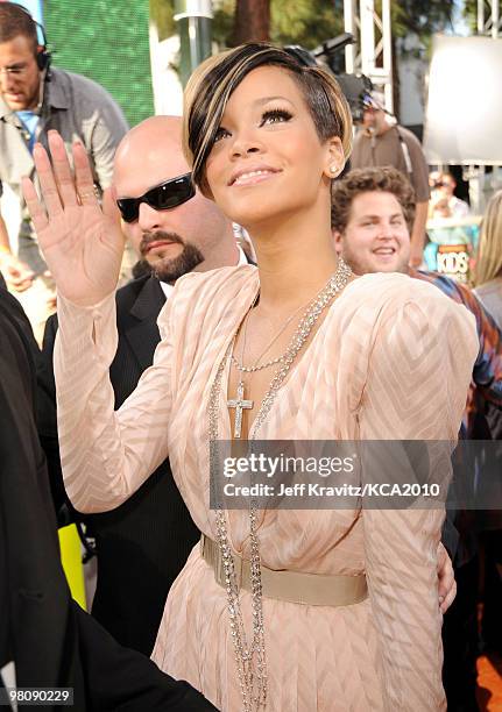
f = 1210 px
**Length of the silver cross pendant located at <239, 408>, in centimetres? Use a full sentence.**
The span of the silver cross pendant located at <239, 408> along its longest direction is 8 cm.

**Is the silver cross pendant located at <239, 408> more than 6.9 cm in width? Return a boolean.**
False

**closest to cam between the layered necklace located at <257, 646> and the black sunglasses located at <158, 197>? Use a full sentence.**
Between the black sunglasses located at <158, 197> and the layered necklace located at <257, 646>, the nearer to the camera turns out to be the layered necklace.

